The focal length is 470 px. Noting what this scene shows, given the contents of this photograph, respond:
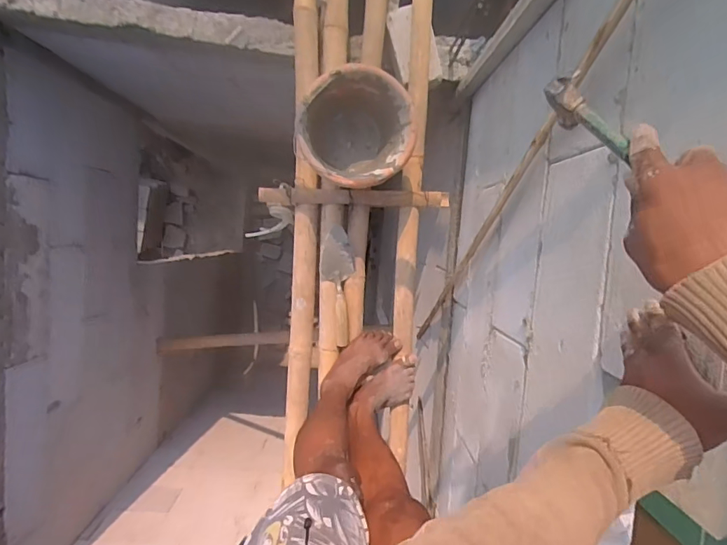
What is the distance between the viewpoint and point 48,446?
163.3 cm

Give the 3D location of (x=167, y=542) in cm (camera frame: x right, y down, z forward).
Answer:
(-78.3, 107.7, 187.2)

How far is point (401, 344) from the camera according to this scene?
1191 millimetres

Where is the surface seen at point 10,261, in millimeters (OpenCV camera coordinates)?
(-1043, -32, 1386)

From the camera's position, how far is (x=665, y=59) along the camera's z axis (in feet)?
1.580

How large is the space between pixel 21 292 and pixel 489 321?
1.409 m

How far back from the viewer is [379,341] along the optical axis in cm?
118.6

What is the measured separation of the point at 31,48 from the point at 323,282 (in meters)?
1.166

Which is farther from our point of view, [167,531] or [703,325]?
[167,531]

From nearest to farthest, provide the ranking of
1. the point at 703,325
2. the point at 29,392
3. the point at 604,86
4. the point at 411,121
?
the point at 703,325 → the point at 604,86 → the point at 411,121 → the point at 29,392

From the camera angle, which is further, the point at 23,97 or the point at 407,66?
the point at 23,97

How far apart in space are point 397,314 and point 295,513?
2.164 ft

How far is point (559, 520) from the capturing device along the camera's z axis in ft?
1.047

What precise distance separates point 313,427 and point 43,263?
120.4cm

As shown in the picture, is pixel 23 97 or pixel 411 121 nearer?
pixel 411 121

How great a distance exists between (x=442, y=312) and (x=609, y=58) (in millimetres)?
932

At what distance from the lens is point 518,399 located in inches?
31.15

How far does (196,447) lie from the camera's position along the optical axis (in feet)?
8.015

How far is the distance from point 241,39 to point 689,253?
123.3 cm

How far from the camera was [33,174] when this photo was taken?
1443 mm

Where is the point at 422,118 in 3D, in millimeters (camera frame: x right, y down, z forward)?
(143, -373, 1134)

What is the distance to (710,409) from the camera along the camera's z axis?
13.99 inches

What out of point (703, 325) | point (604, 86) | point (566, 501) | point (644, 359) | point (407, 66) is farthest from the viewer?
point (407, 66)
